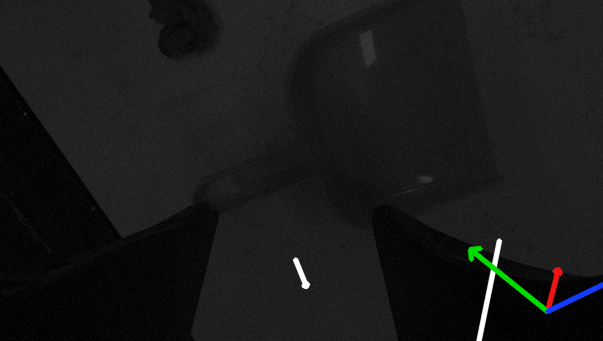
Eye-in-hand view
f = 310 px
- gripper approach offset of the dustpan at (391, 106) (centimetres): 9.1
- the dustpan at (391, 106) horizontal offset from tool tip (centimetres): right by 6.8
